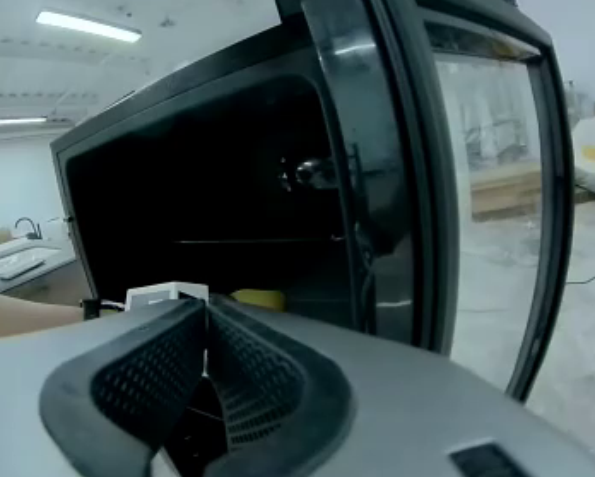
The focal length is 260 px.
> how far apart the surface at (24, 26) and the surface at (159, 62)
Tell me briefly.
Just about 2.22 metres.
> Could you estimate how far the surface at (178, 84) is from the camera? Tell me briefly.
It's roughly 0.15 metres from the lens.
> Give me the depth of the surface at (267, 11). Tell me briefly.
Roughly 2.57 metres.
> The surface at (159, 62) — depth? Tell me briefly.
3.02 metres from the camera.
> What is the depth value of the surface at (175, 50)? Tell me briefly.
Maybe 2.92 metres.
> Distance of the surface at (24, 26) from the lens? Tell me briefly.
It's roughly 1.00 metres from the lens.
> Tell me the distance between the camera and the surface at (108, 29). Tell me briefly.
I'd say 1.45 metres.
